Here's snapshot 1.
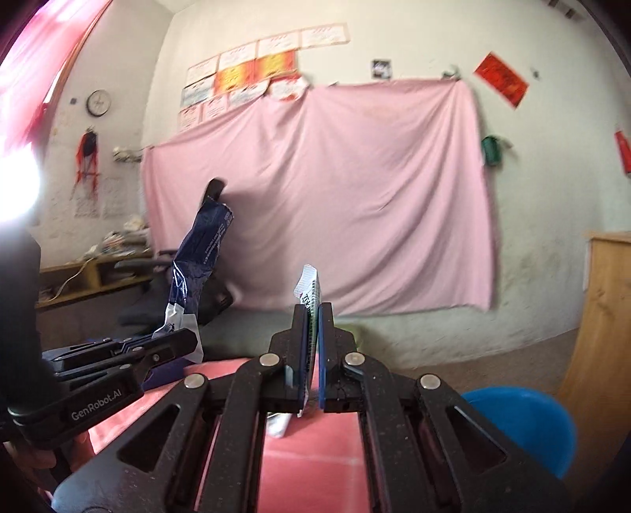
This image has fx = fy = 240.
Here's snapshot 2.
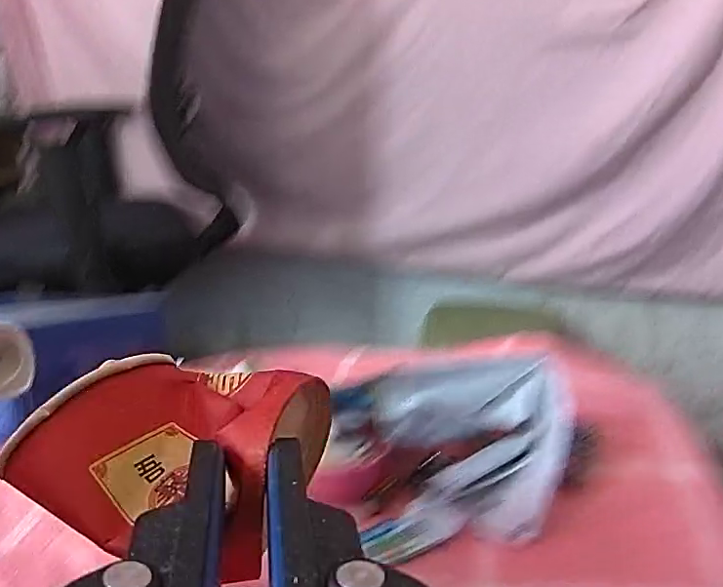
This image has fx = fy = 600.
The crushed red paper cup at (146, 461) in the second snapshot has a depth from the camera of 5.1 in.
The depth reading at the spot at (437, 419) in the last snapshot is 10.6 in.
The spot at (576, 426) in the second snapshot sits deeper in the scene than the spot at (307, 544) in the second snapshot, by 8.4 in.
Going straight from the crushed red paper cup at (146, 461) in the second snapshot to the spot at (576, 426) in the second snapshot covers 9.5 in.
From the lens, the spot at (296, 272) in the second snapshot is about 47.2 in away.
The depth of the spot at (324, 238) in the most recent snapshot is 44.0 in.
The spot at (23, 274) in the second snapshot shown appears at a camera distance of 28.0 in.
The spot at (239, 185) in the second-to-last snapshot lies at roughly 43.6 in from the camera.
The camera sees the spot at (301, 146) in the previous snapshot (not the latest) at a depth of 40.8 in.
